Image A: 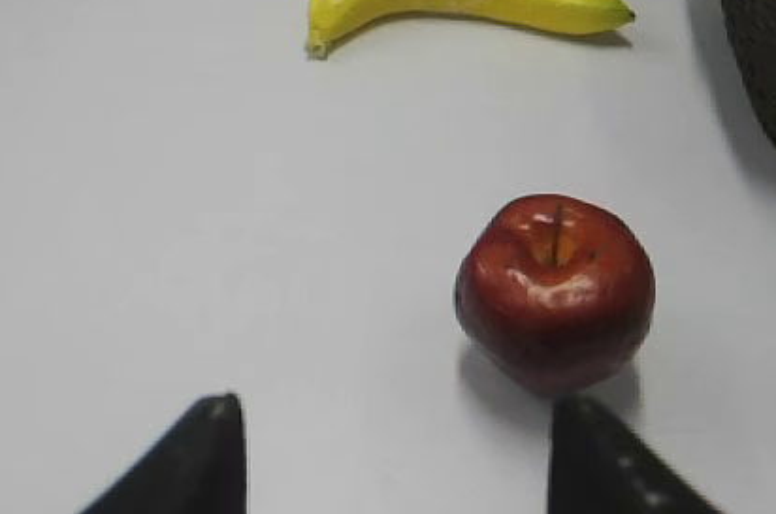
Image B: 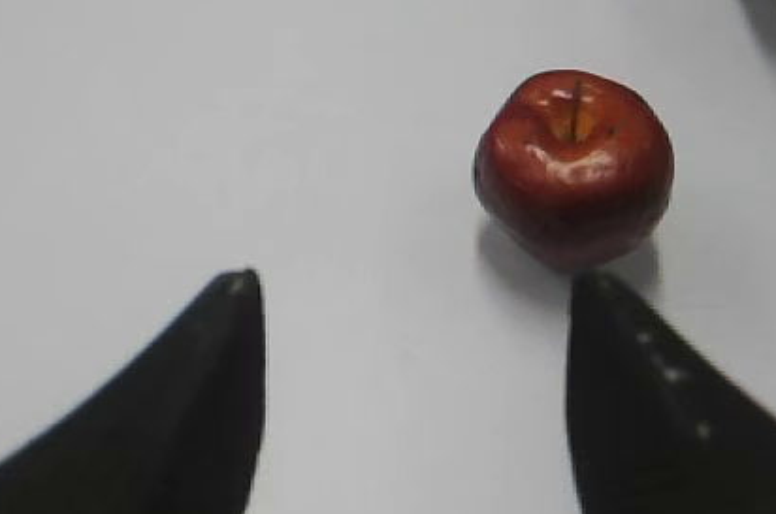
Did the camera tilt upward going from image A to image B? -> no
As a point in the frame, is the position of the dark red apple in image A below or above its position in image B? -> below
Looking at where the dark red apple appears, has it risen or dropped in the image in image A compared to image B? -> dropped
